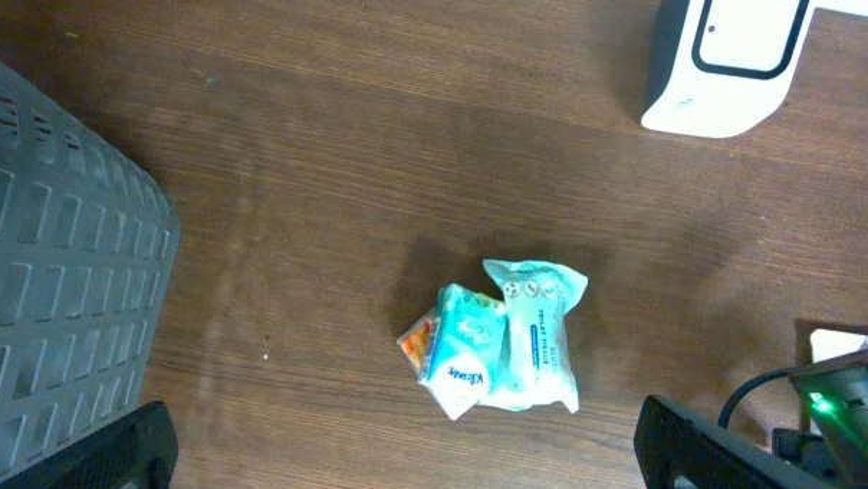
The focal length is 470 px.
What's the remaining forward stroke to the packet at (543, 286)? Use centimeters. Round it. 24
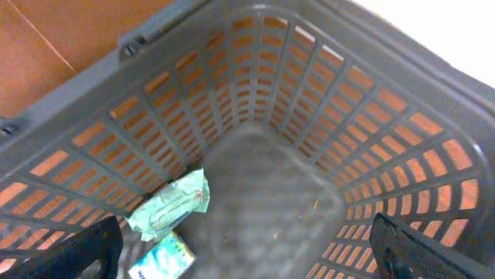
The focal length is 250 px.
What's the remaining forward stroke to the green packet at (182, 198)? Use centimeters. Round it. 21
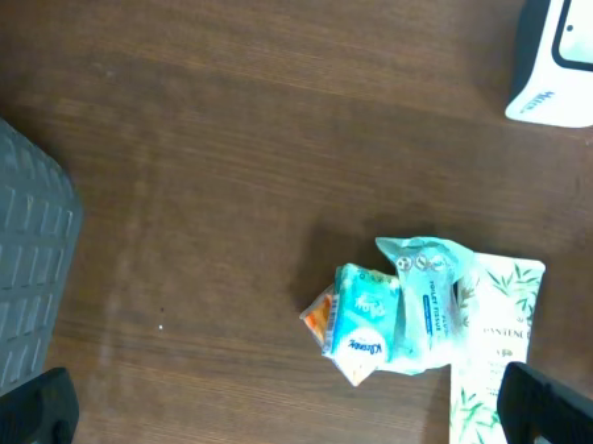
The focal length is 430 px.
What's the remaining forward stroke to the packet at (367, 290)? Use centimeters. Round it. 22
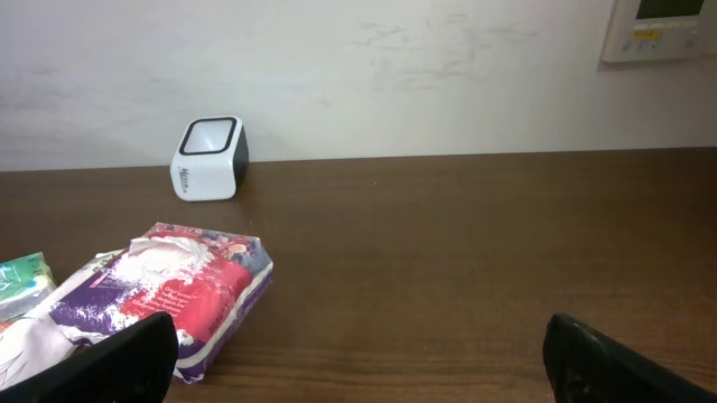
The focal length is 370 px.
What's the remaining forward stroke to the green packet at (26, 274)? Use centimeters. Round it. 19
